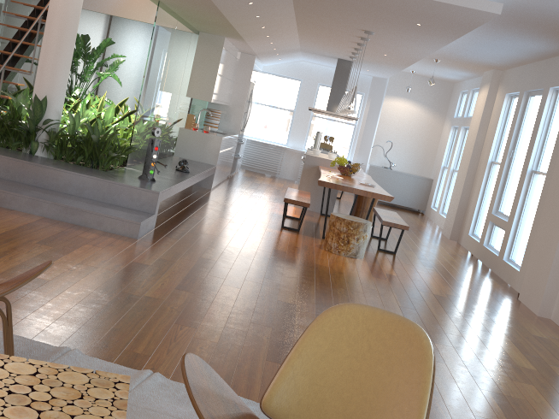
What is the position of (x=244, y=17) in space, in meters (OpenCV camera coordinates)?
(-0.41, -2.23, 8.80)

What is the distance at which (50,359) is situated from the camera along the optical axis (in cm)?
344

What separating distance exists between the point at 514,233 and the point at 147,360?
661cm

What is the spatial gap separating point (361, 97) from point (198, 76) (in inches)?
232

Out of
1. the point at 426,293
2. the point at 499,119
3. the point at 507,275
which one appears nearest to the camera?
the point at 426,293

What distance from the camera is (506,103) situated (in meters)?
11.2

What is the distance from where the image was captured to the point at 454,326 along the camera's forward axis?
6127 mm

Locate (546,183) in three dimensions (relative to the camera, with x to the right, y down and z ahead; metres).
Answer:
(2.92, -0.28, 8.44)

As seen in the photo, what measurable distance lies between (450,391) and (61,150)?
16.3 feet

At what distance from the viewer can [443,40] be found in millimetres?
8576

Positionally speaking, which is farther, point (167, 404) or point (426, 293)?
point (426, 293)

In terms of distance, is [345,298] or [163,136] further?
[163,136]

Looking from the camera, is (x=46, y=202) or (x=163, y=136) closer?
(x=46, y=202)

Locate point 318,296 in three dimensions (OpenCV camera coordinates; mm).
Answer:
(308, 690, 6055)

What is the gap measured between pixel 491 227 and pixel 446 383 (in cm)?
622

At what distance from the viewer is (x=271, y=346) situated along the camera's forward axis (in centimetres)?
447

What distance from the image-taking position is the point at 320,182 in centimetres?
871

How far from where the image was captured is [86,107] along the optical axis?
345 inches

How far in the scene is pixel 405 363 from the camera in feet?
8.55

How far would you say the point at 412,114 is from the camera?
620 inches

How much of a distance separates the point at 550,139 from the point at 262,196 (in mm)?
4701

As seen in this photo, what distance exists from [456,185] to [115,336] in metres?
9.31

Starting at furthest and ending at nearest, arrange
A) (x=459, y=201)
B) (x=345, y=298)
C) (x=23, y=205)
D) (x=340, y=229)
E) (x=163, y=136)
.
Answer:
(x=459, y=201)
(x=163, y=136)
(x=340, y=229)
(x=23, y=205)
(x=345, y=298)
